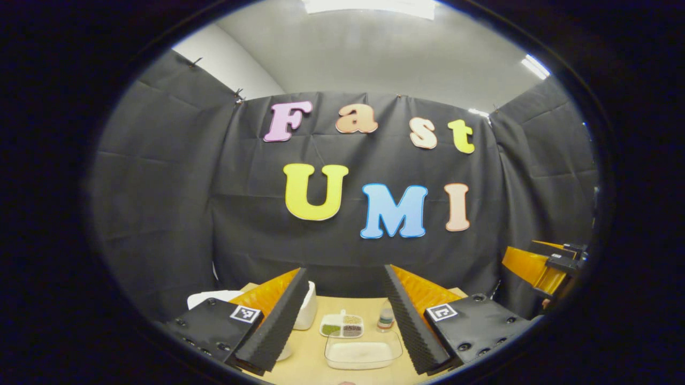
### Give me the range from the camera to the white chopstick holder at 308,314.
49.9 centimeters

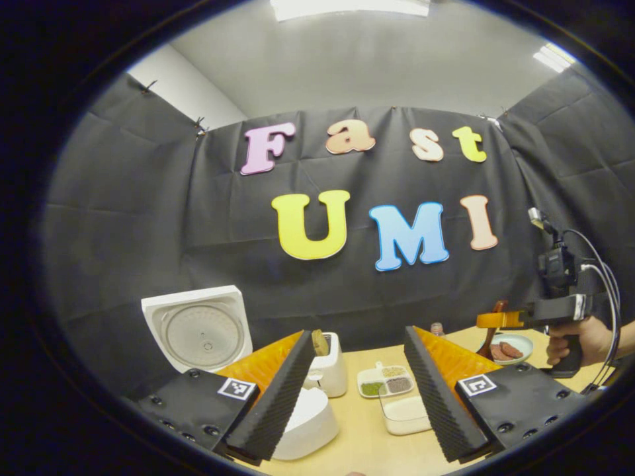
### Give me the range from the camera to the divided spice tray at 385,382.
50.2 centimeters

